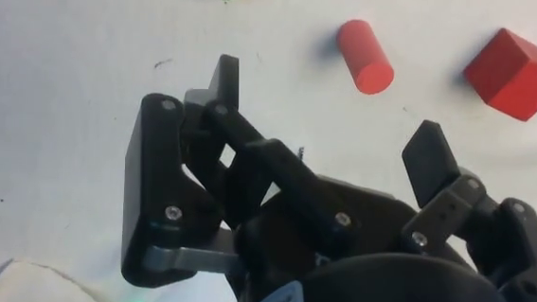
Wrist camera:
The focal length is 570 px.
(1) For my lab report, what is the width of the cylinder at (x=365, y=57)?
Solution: The cylinder at (x=365, y=57): about 2.7 cm.
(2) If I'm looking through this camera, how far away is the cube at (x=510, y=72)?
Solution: Close to 46.4 cm.
